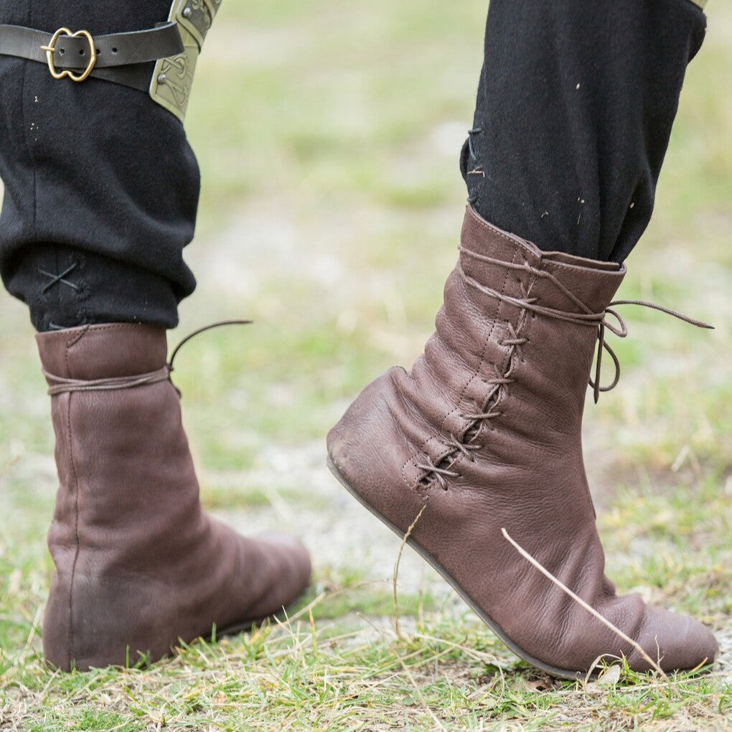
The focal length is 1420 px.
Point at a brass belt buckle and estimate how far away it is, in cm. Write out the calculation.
Position in the image: (67, 71)
Edge pixels: (49, 40), (90, 72)
Size in the image = sqrt((90 - 49)**2 + (72 - 40)**2) = 52 px
Real size ~ 3.2 cm
Depth = focal length * real size / size in the image = 1420 * 3.2 / 52 = 87.4 cm
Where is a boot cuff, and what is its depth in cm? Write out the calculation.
Position in the image: (103, 351)
Edge pixels: (40, 354), (166, 348)
Size in the image = sqrt((166 - 40)**2 + (354 - 348)**2) = 126 px
Real size ~ 8.4 cm
Depth = focal length * real size / size in the image = 1420 * 8.4 / 126 = 94.7 cm
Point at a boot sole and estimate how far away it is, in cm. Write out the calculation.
Position in the image: (459, 589)
Edge pixels: (327, 464), (593, 679)
Size in the image = sqrt((593 - 327)**2 + (679 - 464)**2) = 342 px
Real size ~ 22.1 cm
Depth = focal length * real size / size in the image = 1420 * 22.1 / 342 = 91.8 cm
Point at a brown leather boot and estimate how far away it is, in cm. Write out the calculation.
Position in the image: (507, 458)
Edge pixels: (467, 213), (565, 674)
Size in the image = sqrt((565 - 467)**2 + (674 - 213)**2) = 471 px
Real size ~ 30.4 cm
Depth = focal length * real size / size in the image = 1420 * 30.4 / 471 = 91.7 cm
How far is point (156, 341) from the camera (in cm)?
96.9
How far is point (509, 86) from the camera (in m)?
0.853
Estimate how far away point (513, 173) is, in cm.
86.7
